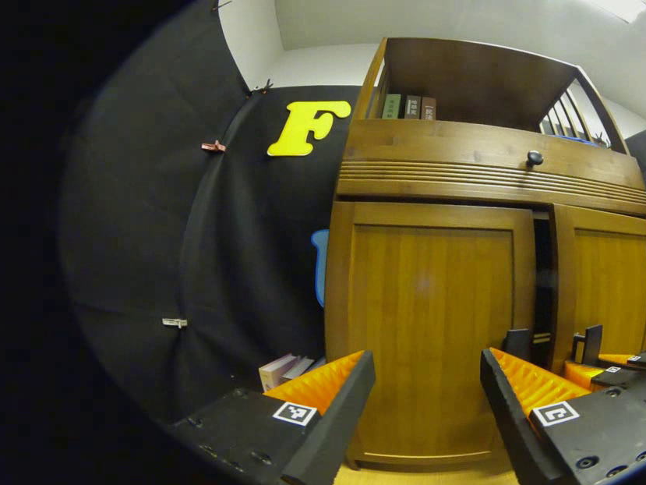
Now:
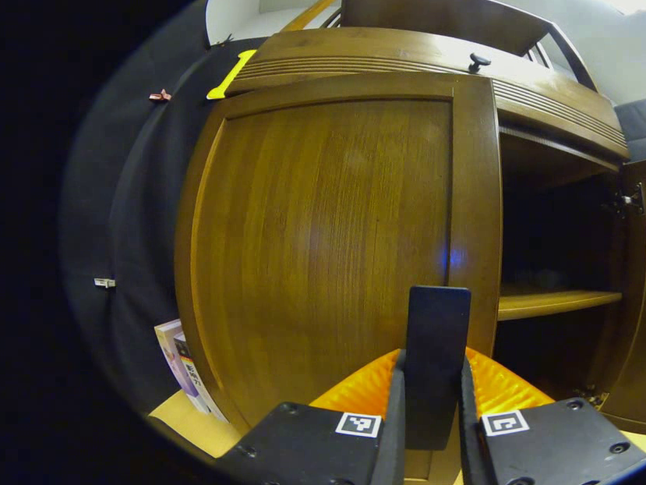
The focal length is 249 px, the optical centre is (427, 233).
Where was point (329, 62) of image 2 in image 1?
[423, 170]
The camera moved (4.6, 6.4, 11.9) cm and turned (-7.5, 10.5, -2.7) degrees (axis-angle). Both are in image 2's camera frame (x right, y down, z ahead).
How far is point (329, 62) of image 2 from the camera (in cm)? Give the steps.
Same point in image 1: (423, 170)
Lens distortion: too large to triangulate
Depth ≈ 19.1 cm
